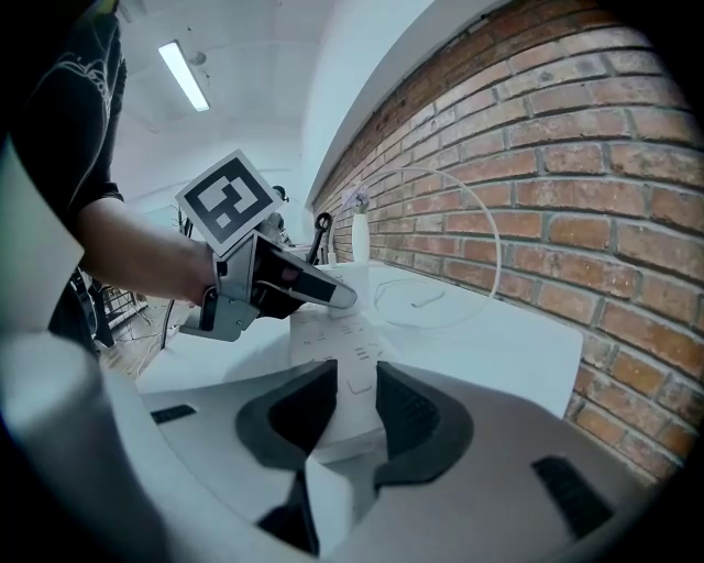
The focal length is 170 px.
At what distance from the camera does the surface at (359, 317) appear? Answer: 19.9 cm
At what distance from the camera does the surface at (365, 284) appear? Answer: 20.4 cm
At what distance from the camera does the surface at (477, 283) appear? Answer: 33.3 cm
